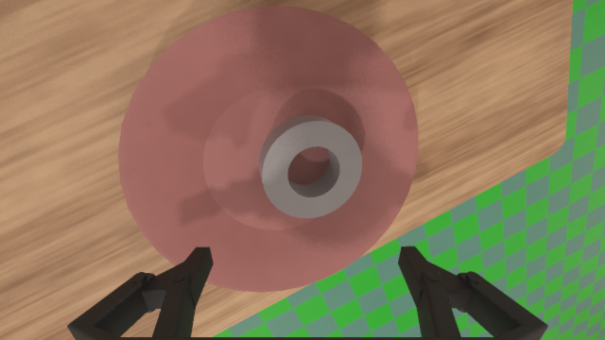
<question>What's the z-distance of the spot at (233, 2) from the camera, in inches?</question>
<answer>5.3in.</answer>
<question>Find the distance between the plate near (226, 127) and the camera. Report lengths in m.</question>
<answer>0.152m.</answer>
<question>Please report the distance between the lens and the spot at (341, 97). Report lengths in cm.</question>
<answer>15.9cm.</answer>
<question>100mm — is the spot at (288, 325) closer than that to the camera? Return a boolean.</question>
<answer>False</answer>
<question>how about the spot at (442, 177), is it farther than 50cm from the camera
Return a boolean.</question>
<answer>False</answer>
